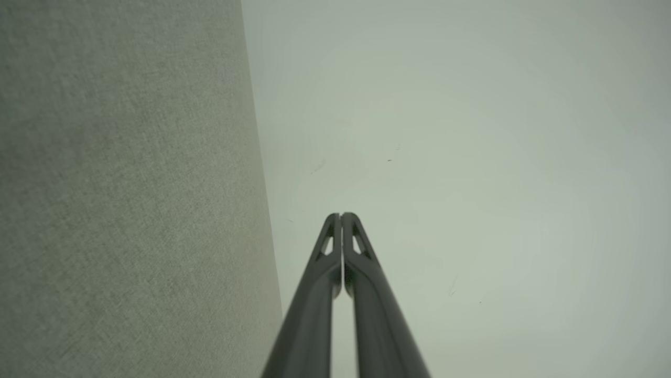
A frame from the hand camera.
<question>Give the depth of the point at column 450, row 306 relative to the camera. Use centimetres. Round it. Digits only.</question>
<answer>78</answer>
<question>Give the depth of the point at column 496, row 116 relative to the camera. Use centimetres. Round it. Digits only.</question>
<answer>51</answer>
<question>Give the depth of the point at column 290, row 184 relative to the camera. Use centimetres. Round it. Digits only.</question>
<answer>61</answer>
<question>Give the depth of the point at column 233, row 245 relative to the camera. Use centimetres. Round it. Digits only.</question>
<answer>26</answer>
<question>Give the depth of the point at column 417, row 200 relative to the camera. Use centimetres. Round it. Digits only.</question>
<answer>61</answer>
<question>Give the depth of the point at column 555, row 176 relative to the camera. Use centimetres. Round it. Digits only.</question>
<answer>56</answer>
